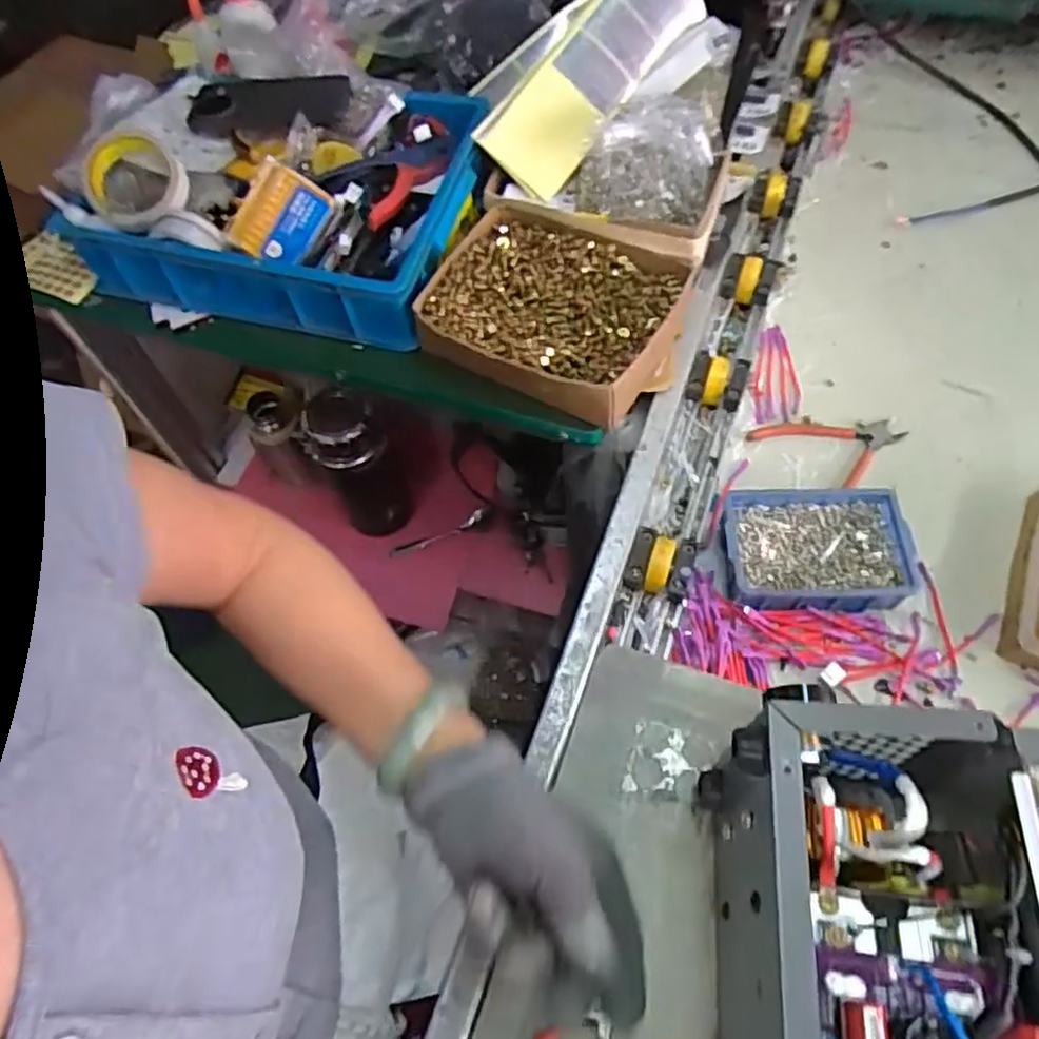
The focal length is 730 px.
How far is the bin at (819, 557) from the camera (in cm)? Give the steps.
Edge pixels: (723, 550), (916, 550)
Physical size ≈ 16.5 cm
Apparent size = 916 - 723 = 193 px
Depth = focal length * physical size / apparent size = 730 * 16.5 / 193 = 62.4 cm
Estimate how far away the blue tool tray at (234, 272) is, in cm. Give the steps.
Edge pixels: (49, 217), (422, 289)
Physical size ≈ 38.8 cm
Apparent size = sqrt((422 - 49)^2 + (289 - 217)^2) = 380 px
Depth = focal length * physical size / apparent size = 730 * 38.8 / 380 = 74.5 cm
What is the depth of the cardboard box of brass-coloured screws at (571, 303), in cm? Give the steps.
Edge pixels: (419, 293), (671, 372)
Physical size ≈ 24.5 cm
Apparent size = sqrt((671 - 419)^2 + (372 - 293)^2) = 264 px
Depth = focal length * physical size / apparent size = 730 * 24.5 / 264 = 67.7 cm
